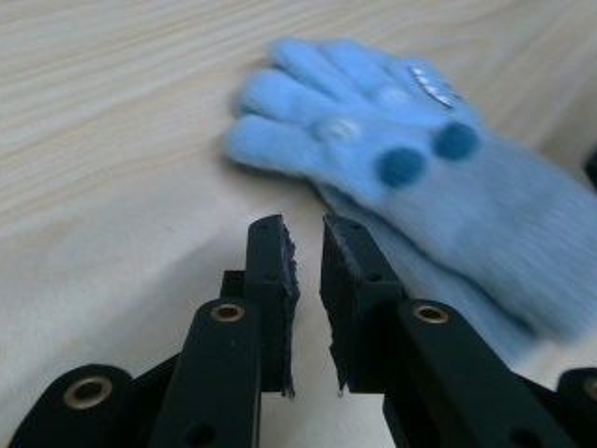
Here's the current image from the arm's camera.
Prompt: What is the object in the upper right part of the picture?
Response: Light blue knitted gloves

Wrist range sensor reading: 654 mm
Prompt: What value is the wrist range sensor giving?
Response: The wrist range sensor reads 654 mm.

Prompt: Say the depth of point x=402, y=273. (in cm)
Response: 12.3 cm.

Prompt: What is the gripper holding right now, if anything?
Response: Nothing, it's empty

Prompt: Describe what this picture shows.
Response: A black two-fingered gripper is open above a pale wood-grain surface, with light blue knitted gloves decorated with darker blue pom-poms lying beyond it.

